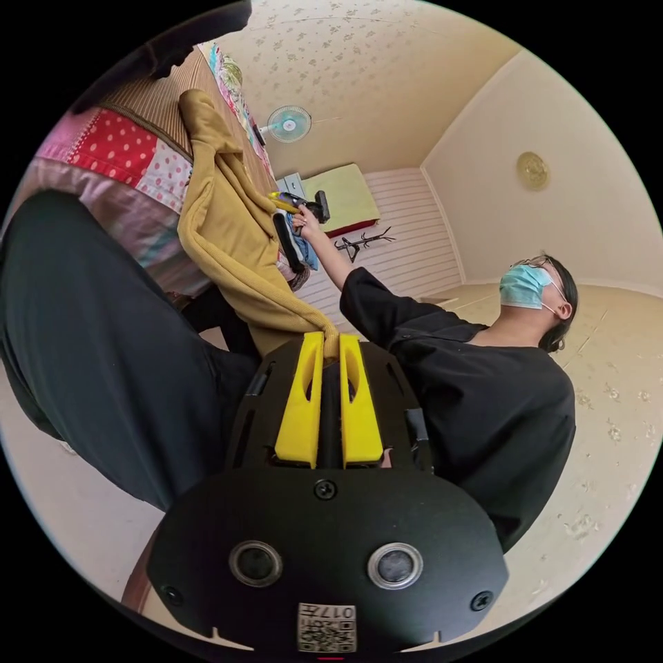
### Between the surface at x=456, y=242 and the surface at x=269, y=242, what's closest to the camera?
Closer: the surface at x=269, y=242

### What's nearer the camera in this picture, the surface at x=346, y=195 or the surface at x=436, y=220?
It looks like the surface at x=346, y=195 is nearer.

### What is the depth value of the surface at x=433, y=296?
Roughly 2.82 metres.

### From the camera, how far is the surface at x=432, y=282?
Around 3.03 metres.

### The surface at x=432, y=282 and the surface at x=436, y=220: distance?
1.14 metres or so.

